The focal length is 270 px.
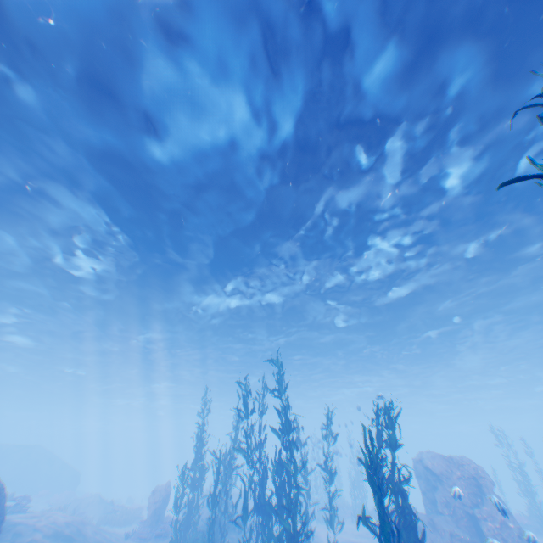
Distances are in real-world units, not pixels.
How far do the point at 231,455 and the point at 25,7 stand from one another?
58.7ft

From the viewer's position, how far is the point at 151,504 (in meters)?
18.7

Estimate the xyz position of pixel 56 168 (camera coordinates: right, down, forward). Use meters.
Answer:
(-8.19, -3.93, 10.34)

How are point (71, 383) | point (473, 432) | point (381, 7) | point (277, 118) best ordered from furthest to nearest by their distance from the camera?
1. point (473, 432)
2. point (71, 383)
3. point (277, 118)
4. point (381, 7)

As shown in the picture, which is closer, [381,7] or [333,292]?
[381,7]

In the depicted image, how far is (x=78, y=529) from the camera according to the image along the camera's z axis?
13.5 metres

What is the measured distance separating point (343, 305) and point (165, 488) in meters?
18.5

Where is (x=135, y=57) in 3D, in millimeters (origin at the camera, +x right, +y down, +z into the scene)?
(-3787, -5958, 7551)

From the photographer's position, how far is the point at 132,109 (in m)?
8.62

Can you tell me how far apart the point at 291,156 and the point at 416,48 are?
14.7 ft

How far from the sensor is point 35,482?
33750 millimetres

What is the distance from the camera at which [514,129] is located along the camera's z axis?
356 inches

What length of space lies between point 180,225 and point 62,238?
20.4ft

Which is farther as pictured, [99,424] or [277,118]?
[99,424]

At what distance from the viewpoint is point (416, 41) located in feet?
23.7

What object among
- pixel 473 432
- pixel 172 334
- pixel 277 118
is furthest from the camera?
pixel 473 432

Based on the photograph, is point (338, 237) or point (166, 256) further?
point (166, 256)

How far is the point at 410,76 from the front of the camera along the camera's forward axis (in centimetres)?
786

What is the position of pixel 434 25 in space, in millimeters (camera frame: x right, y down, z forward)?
(4192, -6305, 6969)

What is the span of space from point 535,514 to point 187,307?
3136 cm

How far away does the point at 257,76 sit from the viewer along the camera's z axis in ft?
25.9

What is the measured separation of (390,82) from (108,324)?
23.2m

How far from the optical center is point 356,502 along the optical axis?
2900 cm
